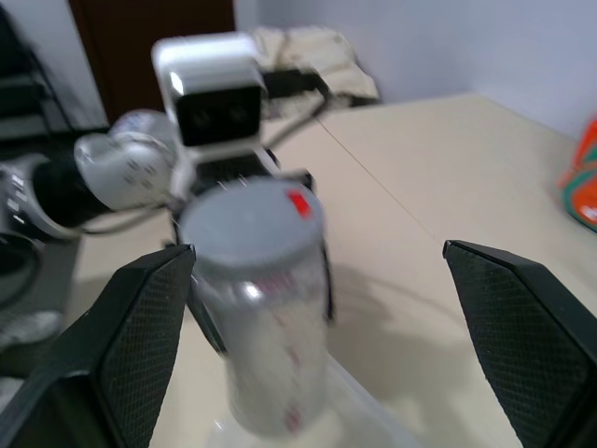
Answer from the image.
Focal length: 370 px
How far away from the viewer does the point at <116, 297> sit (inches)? Approx. 2.7 in.
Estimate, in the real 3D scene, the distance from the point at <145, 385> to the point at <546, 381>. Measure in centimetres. Approx. 7.3 cm.
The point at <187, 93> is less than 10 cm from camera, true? Nope.
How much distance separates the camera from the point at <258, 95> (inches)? Approx. 6.6 in.
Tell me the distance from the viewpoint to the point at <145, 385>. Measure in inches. Approx. 2.7 in.
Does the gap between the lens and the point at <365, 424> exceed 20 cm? Yep.
